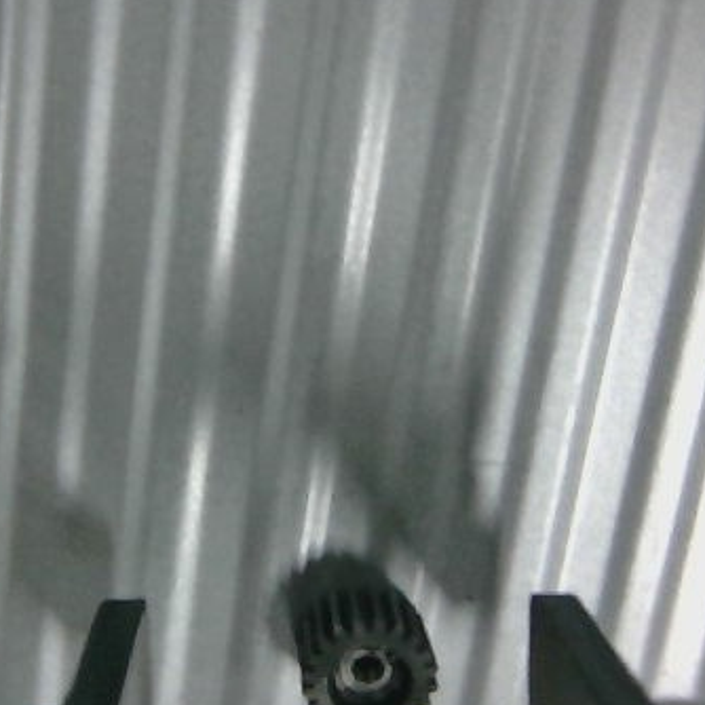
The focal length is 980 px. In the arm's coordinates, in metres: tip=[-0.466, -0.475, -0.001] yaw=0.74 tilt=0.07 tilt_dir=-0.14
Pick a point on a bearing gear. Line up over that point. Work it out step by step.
Bearing gear: pixel (364, 672)
Where the gripper would land: (336, 644)
Offset right in the image ≈ 0.004 m
Offset up in the image ≈ -0.003 m
Image right, in the arm's axes = (cos(yaw), sin(yaw)) = (cos(0.74), sin(0.74)) = (0.738, 0.674)
Image up, in the arm's axes = (-sin(yaw), cos(yaw)) = (-0.674, 0.738)
Move = offset right · image right + offset up · image up = 0.004 · (0.738, 0.674) + (-0.003) · (-0.674, 0.738) = (0.005, 0.000) m
Target = tip + move = (-0.466, -0.475) + (0.005, 0.000) = (-0.461, -0.475) m
Length of the move = √(0.005² + 0.000²) = 0.005 m
Lined up before the move (within 0.02 m)? 0.005 < 0.02, so yes
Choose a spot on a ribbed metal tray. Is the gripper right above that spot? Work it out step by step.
Ribbed metal tray: pixel (218, 210)
Where the gripper would land: (336, 644)
Offset right in the image ≈ -0.017 m
Offset up in the image ≈ 0.072 m
Image right, in the arm's axes = (cos(yaw), sin(yaw)) = (cos(0.74), sin(0.74)) = (0.738, 0.674)
Image up, in the arm's axes = (-sin(yaw), cos(yaw)) = (-0.674, 0.738)
Move = offset right · image right + offset up · image up = -0.017 · (0.738, 0.674) + 0.072 · (-0.674, 0.738) = (-0.061, 0.042) m
Target = tip + move = (-0.466, -0.475) + (-0.061, 0.042) = (-0.527, -0.433) m
Length of the move = √((-0.061)² + 0.042²) = 0.074 m
Lined up (within 0.02 m)? 0.074 ≥ 0.02, so no
